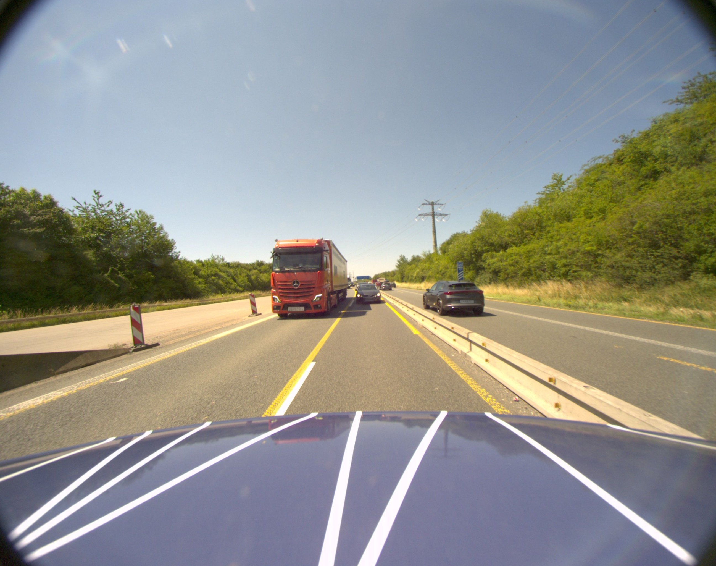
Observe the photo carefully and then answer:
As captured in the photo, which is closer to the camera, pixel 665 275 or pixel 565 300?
pixel 665 275

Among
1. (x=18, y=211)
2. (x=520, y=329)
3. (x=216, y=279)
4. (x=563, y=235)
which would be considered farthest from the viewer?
(x=216, y=279)

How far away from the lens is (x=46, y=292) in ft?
77.5

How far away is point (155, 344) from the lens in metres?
8.26

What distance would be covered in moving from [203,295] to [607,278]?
4968 cm

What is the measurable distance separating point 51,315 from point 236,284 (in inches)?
1365

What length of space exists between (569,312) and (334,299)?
11.5 metres

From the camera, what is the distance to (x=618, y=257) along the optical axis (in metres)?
12.6

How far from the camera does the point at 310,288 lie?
1116 cm

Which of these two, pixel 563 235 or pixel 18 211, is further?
pixel 18 211

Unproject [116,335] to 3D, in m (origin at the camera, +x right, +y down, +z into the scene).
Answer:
(-11.03, 2.28, 11.41)

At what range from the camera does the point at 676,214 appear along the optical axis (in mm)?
10747

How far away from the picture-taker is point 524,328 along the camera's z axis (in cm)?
830

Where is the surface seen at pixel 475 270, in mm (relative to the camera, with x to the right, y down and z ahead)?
(13951, -1796, 30208)

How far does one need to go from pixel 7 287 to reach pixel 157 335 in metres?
23.8

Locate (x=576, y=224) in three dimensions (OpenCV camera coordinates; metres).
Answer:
(15.22, -4.32, 17.67)

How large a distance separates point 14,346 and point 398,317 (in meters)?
16.5

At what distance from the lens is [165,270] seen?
129 ft

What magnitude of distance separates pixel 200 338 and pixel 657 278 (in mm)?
18787

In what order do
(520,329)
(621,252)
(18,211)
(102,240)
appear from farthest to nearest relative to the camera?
(102,240)
(18,211)
(621,252)
(520,329)

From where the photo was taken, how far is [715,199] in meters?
9.82

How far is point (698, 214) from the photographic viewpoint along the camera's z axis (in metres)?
9.58
